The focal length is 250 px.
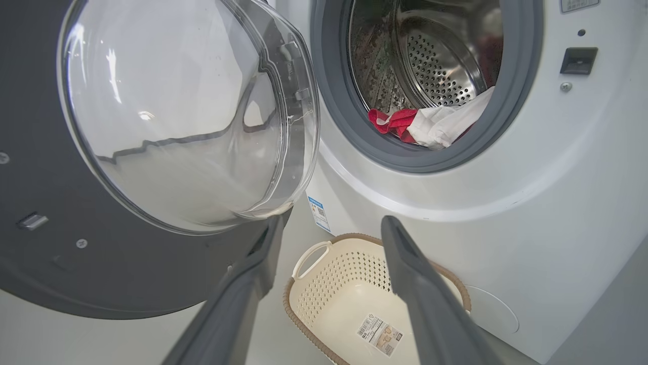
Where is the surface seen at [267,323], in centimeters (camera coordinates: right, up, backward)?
(-11.8, -30.9, -53.4)

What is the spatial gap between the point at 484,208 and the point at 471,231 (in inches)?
1.73

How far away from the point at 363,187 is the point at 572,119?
324 millimetres

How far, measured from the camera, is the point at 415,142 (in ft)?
1.374

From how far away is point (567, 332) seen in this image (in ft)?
0.986

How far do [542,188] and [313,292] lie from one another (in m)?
0.422

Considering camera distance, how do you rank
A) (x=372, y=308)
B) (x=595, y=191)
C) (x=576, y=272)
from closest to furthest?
(x=595, y=191), (x=576, y=272), (x=372, y=308)

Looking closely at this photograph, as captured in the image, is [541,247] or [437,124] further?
[437,124]

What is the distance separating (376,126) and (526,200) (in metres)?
0.270

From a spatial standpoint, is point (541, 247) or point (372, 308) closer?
point (541, 247)

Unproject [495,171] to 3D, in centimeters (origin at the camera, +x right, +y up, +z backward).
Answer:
(20.9, 1.3, -29.3)

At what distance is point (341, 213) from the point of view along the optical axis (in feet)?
1.949

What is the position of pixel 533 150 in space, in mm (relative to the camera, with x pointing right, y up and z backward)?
(221, 32, -252)

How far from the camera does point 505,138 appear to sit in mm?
269

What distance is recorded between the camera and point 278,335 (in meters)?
0.509

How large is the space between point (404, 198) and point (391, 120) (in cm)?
14.5

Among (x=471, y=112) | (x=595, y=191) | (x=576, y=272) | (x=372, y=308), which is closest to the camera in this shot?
(x=595, y=191)

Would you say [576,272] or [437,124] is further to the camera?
[437,124]

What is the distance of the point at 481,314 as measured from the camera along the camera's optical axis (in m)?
0.405

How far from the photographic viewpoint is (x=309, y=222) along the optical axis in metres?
0.799

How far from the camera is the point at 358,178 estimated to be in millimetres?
503

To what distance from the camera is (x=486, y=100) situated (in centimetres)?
33.5

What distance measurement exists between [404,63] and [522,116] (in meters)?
0.426
